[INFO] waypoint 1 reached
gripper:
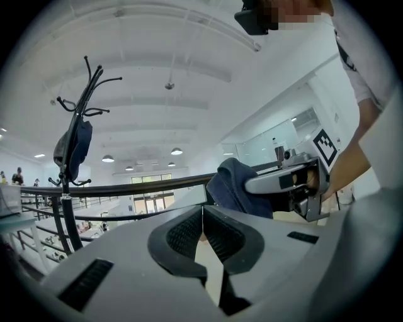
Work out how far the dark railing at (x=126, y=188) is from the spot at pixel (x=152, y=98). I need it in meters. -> 4.26
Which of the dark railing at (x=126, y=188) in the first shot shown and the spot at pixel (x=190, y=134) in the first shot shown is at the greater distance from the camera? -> spot at pixel (x=190, y=134) in the first shot shown
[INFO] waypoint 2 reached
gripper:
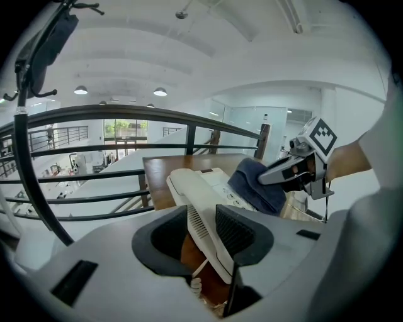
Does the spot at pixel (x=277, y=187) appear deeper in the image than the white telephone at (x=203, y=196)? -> yes
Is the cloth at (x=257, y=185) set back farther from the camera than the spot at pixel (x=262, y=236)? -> yes
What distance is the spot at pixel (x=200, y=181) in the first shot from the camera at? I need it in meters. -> 0.75
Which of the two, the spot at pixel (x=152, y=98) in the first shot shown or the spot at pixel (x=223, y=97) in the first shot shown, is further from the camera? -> spot at pixel (x=223, y=97) in the first shot shown
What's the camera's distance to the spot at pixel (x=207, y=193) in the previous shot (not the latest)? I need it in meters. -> 0.77
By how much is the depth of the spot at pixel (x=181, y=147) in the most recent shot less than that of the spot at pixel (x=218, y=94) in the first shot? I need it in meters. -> 3.22
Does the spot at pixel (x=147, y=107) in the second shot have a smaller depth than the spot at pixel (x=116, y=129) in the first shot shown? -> yes
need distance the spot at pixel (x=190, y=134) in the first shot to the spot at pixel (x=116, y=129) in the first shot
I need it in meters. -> 4.68
